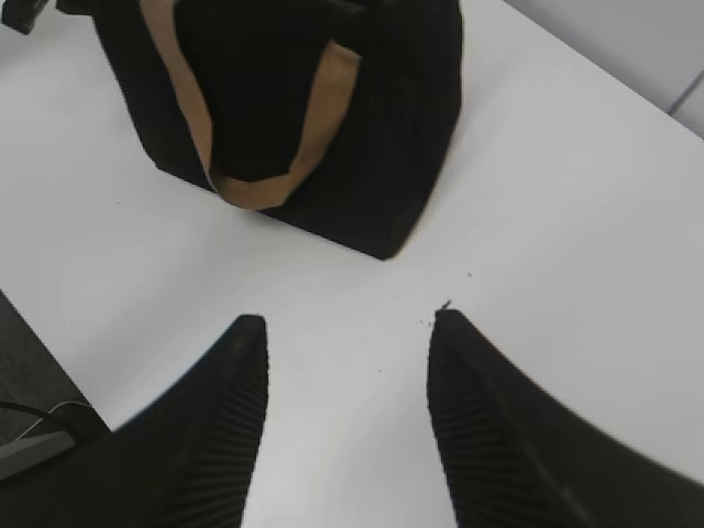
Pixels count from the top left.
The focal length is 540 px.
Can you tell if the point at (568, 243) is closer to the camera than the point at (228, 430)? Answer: no
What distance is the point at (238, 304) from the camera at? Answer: ~46.9cm
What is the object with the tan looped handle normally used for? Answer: Carrying items
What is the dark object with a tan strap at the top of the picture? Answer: A black bag
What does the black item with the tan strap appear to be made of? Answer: It appears to be made of fabric, such as canvas.
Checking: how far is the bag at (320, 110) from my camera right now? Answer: ~37.2cm
